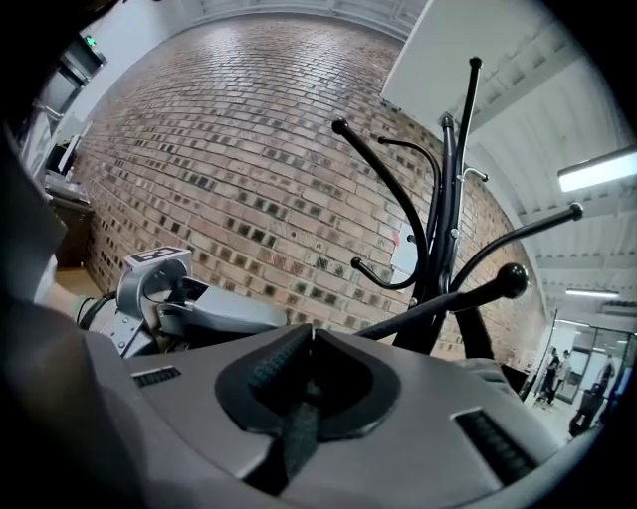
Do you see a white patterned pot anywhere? No.
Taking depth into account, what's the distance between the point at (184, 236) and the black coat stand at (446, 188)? About 33.8in.
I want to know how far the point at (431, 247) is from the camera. About 6.8in.
